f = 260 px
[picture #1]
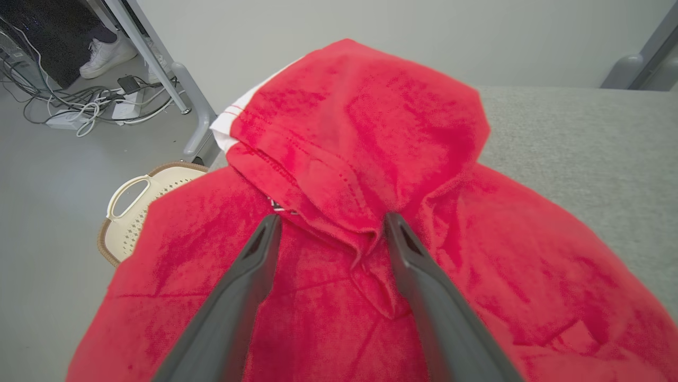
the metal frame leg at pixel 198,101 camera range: 74.3 cm
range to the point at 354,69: 11.9 cm
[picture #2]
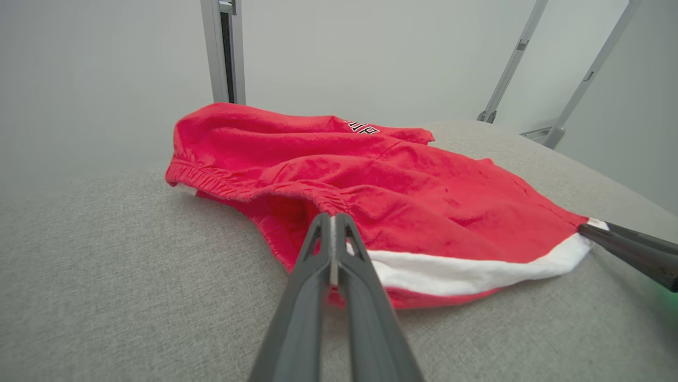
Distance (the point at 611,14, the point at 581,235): 141.4 cm
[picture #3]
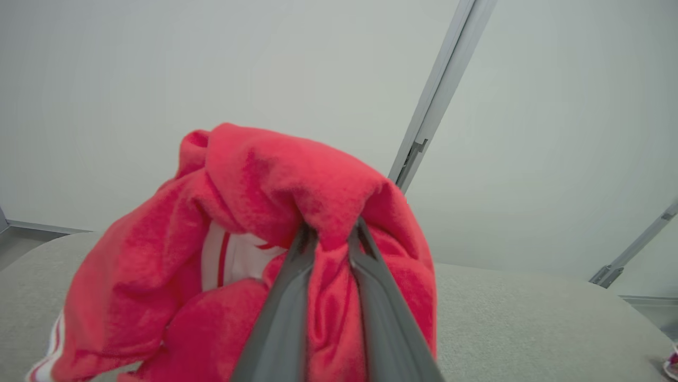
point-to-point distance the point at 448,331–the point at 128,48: 68.7 cm
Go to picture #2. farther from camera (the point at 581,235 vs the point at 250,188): the point at 581,235
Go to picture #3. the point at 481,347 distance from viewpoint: 31.1 cm
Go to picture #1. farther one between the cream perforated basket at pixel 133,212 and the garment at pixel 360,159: the cream perforated basket
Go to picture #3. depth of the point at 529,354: 31.9 cm
